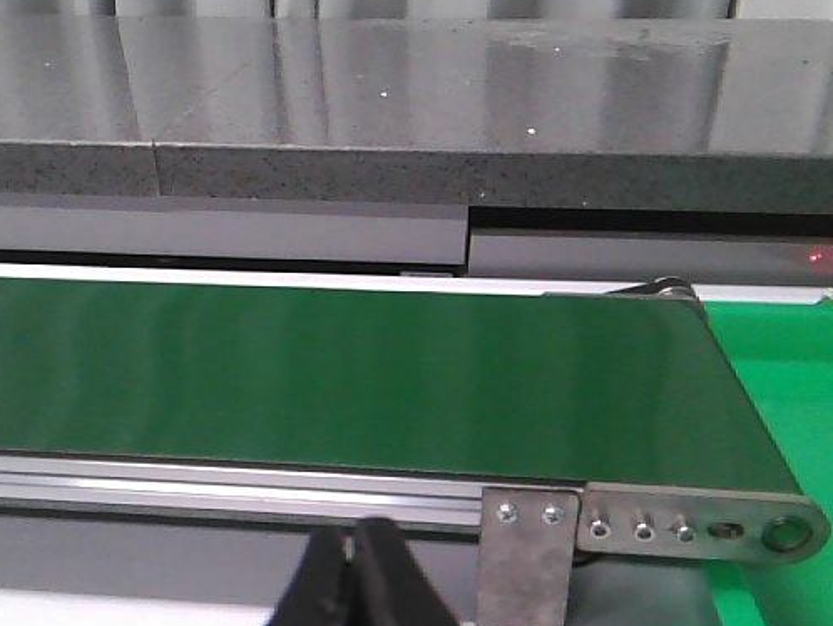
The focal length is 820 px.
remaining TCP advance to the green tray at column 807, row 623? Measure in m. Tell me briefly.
Around 0.158 metres to go.
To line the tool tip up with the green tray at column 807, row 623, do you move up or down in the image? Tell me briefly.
Down, toward the green tray at column 807, row 623.
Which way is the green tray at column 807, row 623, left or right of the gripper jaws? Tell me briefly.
Easy: right.
